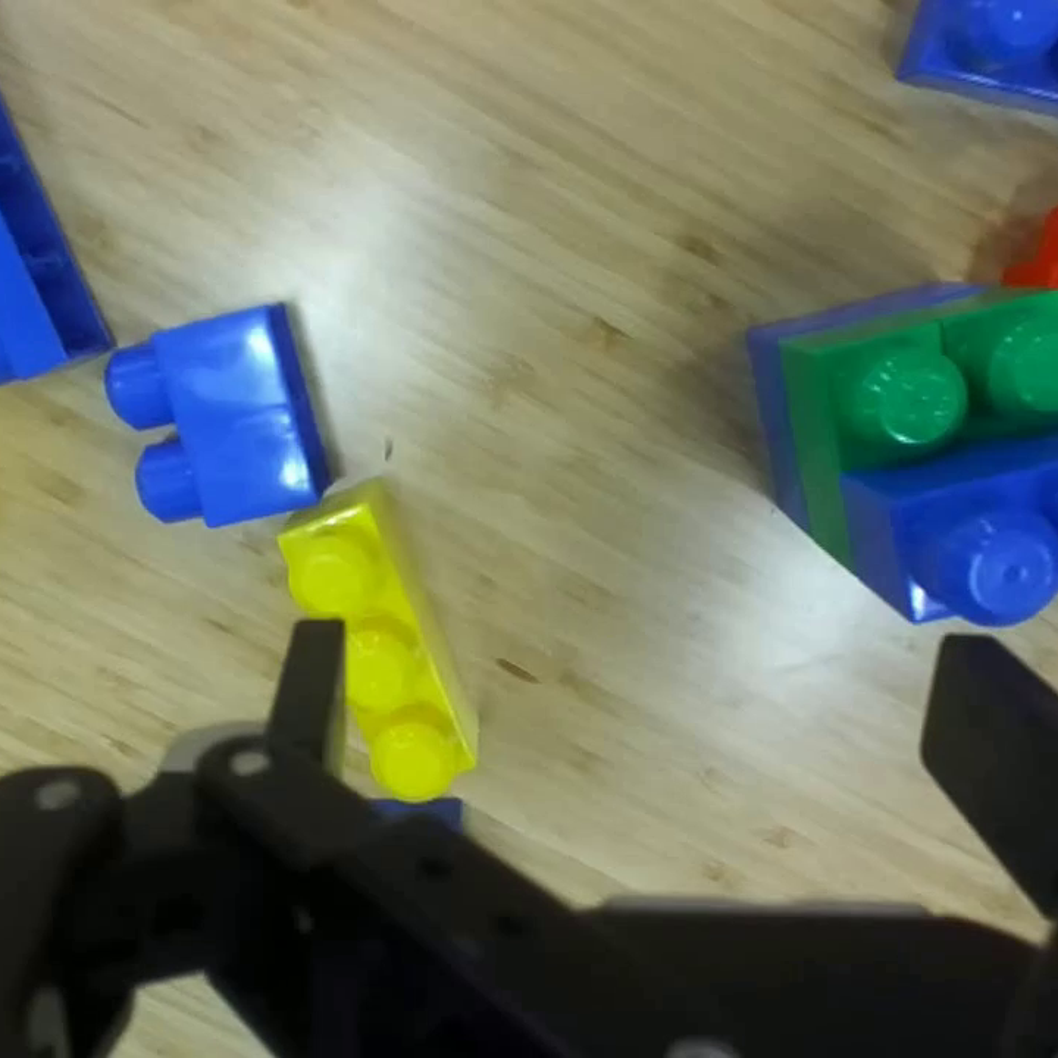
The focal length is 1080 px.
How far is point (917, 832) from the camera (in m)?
0.401
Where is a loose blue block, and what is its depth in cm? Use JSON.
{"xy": [232, 410], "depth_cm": 33.5}
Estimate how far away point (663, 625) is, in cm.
38.2
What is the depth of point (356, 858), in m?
0.091
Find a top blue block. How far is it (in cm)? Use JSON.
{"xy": [1024, 506], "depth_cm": 24.4}
